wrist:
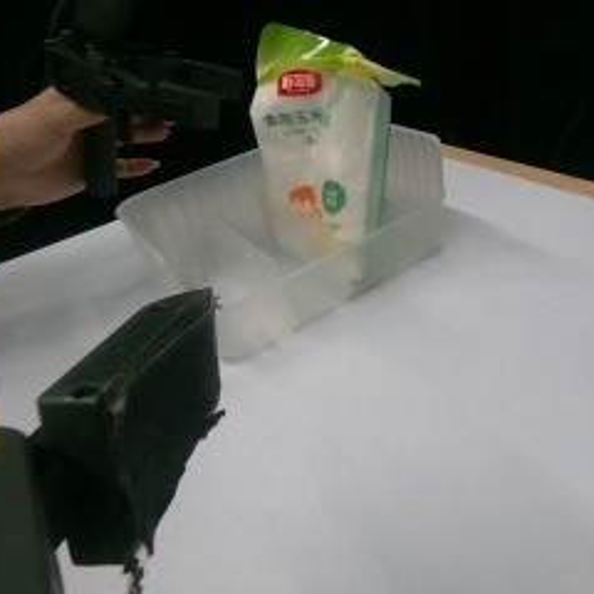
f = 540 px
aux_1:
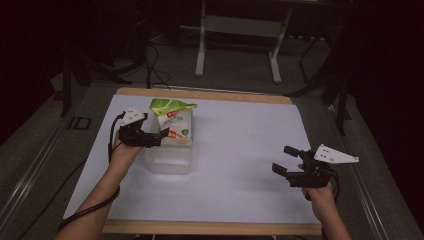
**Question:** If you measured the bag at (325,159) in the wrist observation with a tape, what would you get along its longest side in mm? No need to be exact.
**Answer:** approximately 172 millimetres

